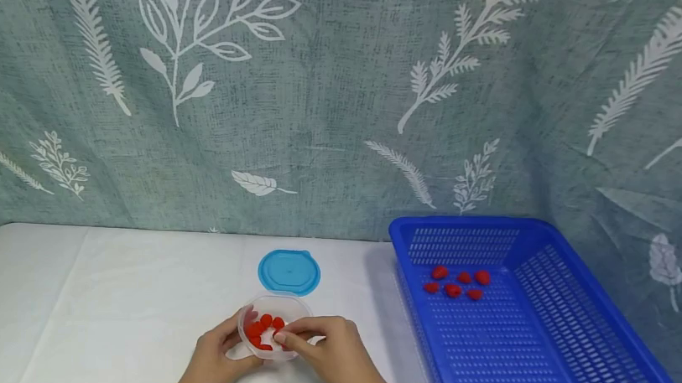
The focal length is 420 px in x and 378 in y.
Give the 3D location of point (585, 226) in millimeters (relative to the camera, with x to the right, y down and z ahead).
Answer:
(357, 62, 701)

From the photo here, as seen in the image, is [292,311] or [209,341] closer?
[209,341]

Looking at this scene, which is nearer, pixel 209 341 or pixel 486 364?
pixel 209 341

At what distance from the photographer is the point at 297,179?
0.63 metres

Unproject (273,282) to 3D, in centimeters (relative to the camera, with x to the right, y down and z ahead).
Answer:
(-10.9, 16.4, 65.2)

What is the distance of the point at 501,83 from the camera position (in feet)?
1.87

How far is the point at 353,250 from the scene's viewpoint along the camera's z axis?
745 millimetres

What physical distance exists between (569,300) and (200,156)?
576mm

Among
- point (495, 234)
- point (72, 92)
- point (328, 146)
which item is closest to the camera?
point (72, 92)

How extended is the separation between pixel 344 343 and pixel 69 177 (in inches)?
19.46

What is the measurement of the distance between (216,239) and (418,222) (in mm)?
340

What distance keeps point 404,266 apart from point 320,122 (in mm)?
248

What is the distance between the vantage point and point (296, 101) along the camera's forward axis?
534mm

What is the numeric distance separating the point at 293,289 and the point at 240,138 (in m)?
0.28

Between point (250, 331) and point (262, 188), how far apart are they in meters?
0.23

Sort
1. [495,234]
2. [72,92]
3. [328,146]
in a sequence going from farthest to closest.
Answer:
[495,234] > [328,146] > [72,92]

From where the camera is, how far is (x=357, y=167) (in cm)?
63.2

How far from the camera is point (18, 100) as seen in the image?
0.47 meters

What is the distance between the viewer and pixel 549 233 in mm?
708

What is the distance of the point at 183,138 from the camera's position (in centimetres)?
54.1

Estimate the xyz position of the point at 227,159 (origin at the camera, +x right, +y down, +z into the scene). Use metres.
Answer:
(-0.157, -0.050, 0.563)

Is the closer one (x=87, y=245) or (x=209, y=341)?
(x=209, y=341)

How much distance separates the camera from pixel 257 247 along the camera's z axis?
71.1cm
